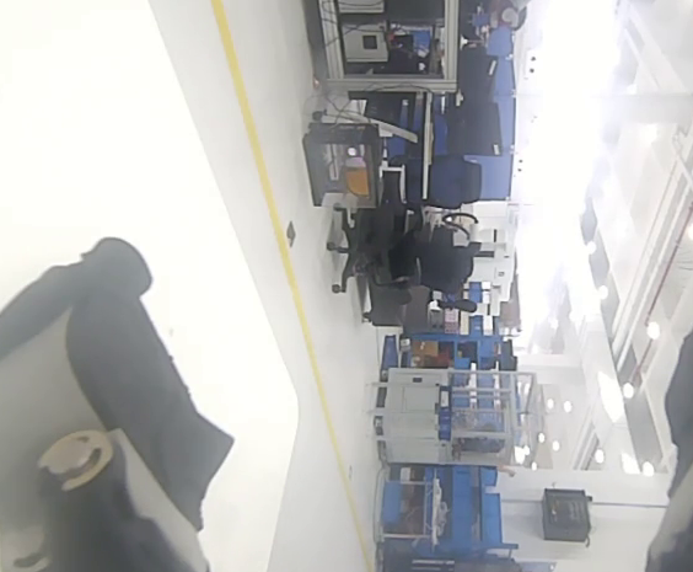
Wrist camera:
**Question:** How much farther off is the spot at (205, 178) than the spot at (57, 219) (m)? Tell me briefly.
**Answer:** Roughly 0.2 metres.

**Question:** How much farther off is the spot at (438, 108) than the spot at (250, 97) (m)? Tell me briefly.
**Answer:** Roughly 1.0 metres.

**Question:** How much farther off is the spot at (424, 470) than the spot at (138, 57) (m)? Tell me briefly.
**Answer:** Roughly 5.6 metres.

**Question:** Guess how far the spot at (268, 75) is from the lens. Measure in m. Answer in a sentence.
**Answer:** The spot at (268, 75) sits about 2.7 metres away.

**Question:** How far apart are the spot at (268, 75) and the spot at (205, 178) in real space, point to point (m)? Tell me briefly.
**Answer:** Close to 2.3 metres.

